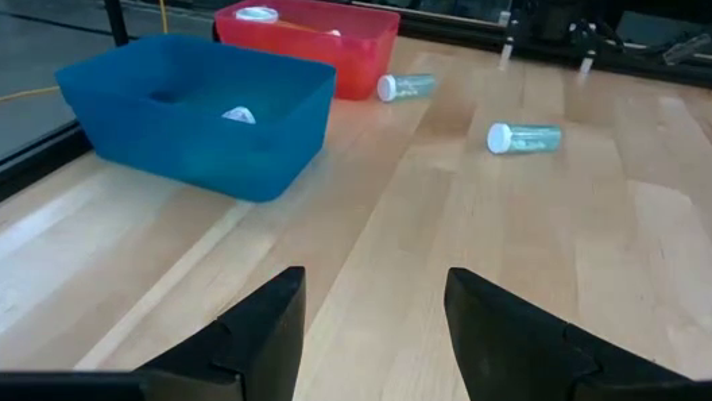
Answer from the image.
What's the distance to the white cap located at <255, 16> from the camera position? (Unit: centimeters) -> The camera is 47.6 centimeters from the white cap located at <255, 16>.
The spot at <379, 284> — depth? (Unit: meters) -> Roughly 0.262 meters from the viewpoint.
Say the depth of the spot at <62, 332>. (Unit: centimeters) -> The camera is 21.1 centimeters from the spot at <62, 332>.
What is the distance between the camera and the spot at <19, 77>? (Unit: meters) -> 2.591 meters from the camera.
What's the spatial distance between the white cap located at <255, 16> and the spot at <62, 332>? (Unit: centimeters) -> Looks like 37.7 centimeters.
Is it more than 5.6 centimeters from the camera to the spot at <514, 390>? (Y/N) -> Y
